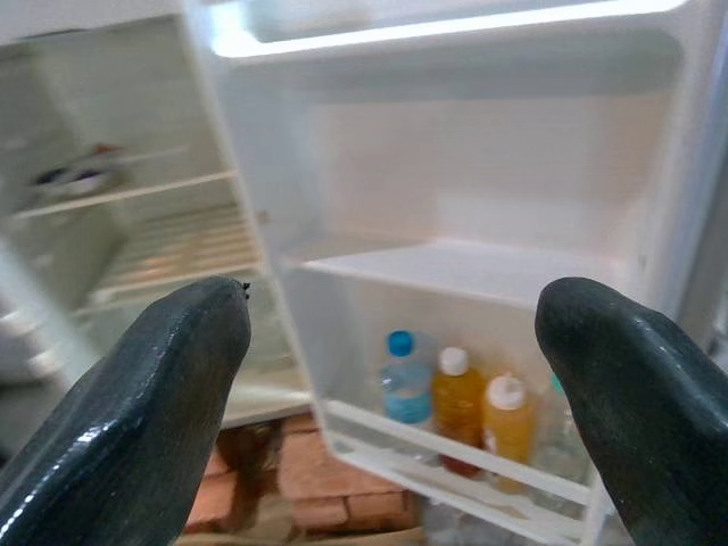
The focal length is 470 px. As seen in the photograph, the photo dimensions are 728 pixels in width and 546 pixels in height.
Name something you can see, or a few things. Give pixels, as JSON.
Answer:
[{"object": "blue-capped water bottle", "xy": [400, 381]}]

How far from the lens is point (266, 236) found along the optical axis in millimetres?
472

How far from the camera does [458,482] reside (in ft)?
1.869

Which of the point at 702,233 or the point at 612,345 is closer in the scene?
the point at 612,345

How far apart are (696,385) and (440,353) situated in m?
0.490

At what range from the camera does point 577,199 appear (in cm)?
36.5

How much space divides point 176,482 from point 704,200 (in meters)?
0.324

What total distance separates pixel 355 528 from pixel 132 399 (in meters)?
0.877

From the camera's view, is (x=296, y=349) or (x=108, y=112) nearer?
(x=296, y=349)

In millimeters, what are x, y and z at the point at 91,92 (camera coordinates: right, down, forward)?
(-493, -319, 828)

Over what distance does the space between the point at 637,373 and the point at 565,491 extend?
0.483 m

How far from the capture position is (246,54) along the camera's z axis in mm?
365

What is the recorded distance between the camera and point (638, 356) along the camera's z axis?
0.070 metres

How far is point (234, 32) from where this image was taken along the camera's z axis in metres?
0.370

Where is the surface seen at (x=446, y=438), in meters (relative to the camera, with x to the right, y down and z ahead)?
(0.092, 0.196, 0.545)

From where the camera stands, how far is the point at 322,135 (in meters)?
0.458

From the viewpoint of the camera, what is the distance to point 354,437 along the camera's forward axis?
2.079ft
